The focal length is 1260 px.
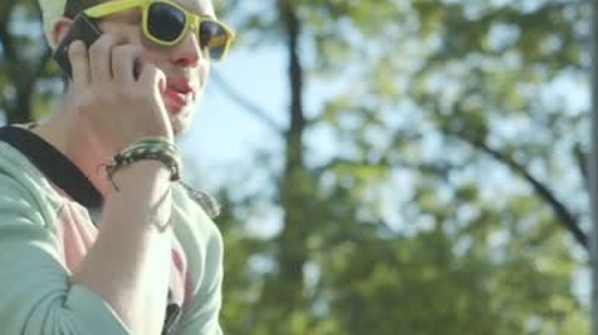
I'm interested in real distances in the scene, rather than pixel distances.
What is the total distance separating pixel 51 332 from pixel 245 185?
1623cm

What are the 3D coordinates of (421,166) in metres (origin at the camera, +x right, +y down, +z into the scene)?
(1.52, -0.02, 15.61)

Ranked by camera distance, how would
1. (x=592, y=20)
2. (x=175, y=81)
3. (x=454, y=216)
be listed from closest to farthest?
(x=175, y=81), (x=592, y=20), (x=454, y=216)

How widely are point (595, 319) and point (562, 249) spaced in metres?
2.58

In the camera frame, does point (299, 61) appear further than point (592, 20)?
Yes

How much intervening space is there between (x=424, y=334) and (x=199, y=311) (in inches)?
584

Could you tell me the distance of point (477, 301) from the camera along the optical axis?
52.9 ft

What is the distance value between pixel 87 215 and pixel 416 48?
55.4 ft

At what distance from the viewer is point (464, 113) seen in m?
15.1

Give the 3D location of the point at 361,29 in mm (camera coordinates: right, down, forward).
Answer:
(956, -2117, 19198)

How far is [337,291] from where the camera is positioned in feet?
55.2

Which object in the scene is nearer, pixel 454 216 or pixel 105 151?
pixel 105 151

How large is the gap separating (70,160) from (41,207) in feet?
0.63

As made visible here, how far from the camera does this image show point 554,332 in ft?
53.1

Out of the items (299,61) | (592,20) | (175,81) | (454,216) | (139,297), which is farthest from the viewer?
(299,61)

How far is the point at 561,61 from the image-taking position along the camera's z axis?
46.1 ft

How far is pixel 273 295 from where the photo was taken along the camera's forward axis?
668 inches

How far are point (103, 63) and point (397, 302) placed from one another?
14734 millimetres

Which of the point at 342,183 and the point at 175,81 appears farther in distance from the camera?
the point at 342,183

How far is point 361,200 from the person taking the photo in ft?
54.1

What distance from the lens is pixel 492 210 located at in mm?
15528

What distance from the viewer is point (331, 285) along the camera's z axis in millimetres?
16747

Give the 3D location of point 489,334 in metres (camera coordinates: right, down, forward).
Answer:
(2.50, 2.19, 16.53)
